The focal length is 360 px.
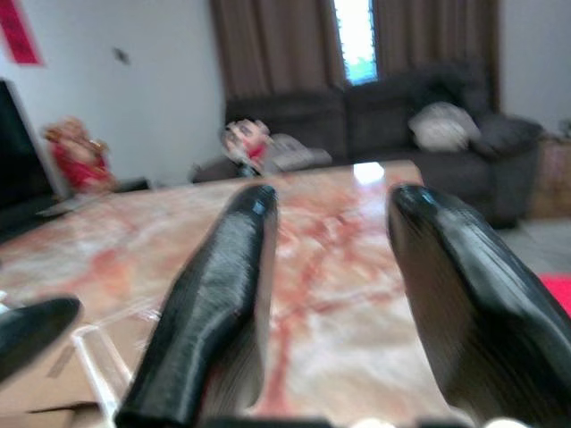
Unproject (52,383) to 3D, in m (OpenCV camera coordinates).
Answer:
(-0.188, 0.137, 0.293)

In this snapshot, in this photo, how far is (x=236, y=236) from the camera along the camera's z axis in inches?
2.58

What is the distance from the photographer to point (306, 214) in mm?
596

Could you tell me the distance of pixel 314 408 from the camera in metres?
0.247

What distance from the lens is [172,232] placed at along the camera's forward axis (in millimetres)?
635

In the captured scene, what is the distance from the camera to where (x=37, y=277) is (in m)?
0.557

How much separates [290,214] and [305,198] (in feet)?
0.273

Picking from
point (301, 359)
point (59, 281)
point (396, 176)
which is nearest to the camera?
point (301, 359)

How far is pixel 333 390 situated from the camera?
258mm

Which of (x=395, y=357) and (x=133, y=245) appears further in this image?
(x=133, y=245)

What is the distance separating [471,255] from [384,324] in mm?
272

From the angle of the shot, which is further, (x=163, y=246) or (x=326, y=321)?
(x=163, y=246)

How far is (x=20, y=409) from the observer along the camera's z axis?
272 millimetres

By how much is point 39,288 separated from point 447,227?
59.6 centimetres

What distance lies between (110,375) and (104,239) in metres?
0.423

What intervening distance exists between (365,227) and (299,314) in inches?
8.09

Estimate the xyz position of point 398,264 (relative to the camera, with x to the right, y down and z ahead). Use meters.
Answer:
(0.030, 0.013, 0.095)

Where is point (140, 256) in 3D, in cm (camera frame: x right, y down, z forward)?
(-22.4, 6.6, 55.5)

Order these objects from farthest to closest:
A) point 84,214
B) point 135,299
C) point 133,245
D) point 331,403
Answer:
point 84,214
point 133,245
point 135,299
point 331,403

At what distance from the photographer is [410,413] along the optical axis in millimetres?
232

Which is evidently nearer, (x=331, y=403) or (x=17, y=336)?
(x=17, y=336)

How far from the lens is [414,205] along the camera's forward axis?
3.16 inches

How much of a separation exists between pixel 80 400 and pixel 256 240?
11.49 inches
